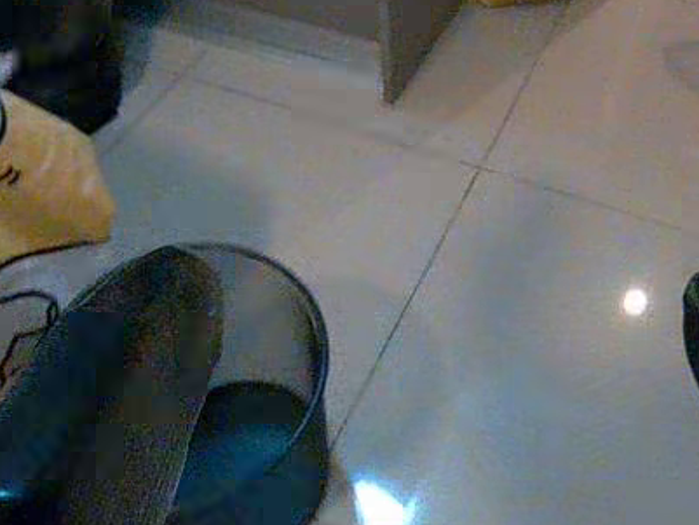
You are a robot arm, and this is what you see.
From where the picture was taken, the glossy tiled floor @ column 577, row 211 is about 94.0 cm away.
The distance separating the point at column 529, row 309 and the glossy tiled floor @ column 577, row 211 is roughly 16.8 cm.
The estimated depth of the point at column 434, row 229 from the camera is 94.3 cm.
Comparing how far the point at column 126, row 412 and the point at column 675, row 196 are from the camera, the nearer is the point at column 126, row 412.
In the depth comparison of the point at column 483, row 232 and the point at column 63, row 194, the closer one is the point at column 63, row 194.
